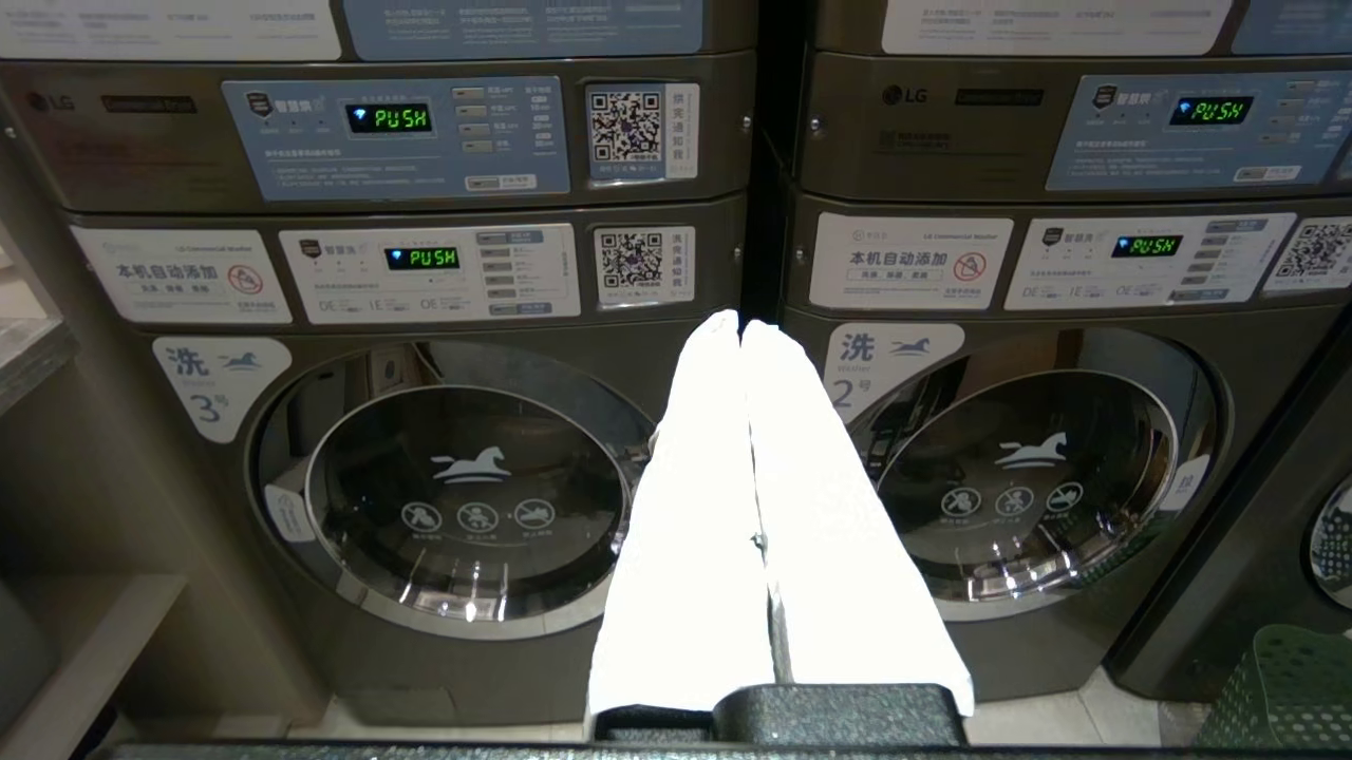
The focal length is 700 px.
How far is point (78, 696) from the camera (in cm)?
85.6
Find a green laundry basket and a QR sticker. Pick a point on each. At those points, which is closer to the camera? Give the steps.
Green laundry basket: at (1283, 708), depth: about 101.2 cm
QR sticker: at (645, 254), depth: about 70.3 cm
Comparison: 70.3 < 101.2
Closer to the camera: QR sticker
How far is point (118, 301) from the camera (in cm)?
71.3
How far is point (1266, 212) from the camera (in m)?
0.687
